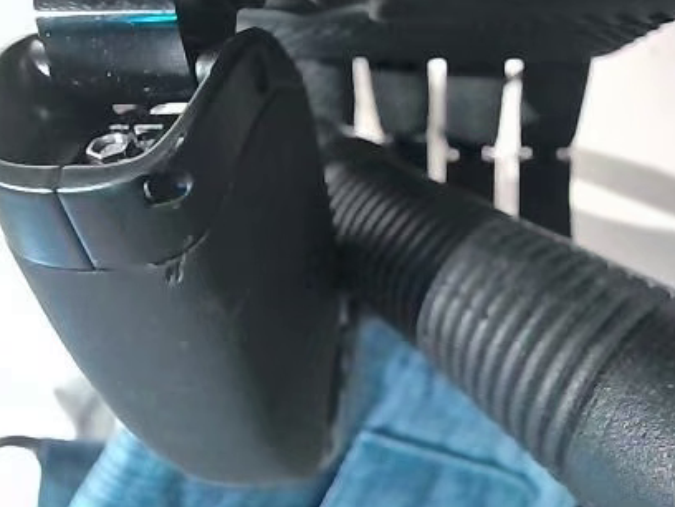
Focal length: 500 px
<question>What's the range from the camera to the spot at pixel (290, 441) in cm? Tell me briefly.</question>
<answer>The distance between the lens and the spot at pixel (290, 441) is 8.7 centimetres.</answer>
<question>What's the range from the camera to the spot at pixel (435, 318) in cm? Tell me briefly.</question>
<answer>The distance between the lens and the spot at pixel (435, 318) is 8.4 centimetres.</answer>
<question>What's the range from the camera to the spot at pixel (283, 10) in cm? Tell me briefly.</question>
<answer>The distance between the lens and the spot at pixel (283, 10) is 7.3 centimetres.</answer>
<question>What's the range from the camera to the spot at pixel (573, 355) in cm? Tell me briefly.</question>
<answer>The distance between the lens and the spot at pixel (573, 355) is 6.7 centimetres.</answer>
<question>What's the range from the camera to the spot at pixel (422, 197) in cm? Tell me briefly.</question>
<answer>The distance between the lens and the spot at pixel (422, 197) is 9.1 centimetres.</answer>
